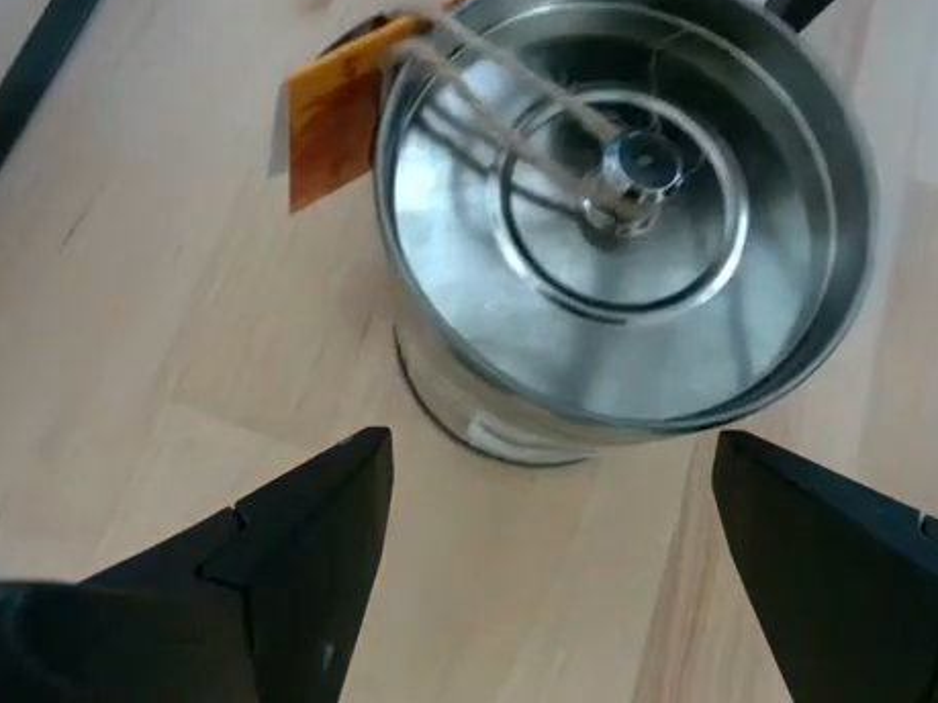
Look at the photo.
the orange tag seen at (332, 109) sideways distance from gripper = Left: 4 cm
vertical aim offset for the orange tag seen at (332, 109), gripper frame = Up: 5 cm
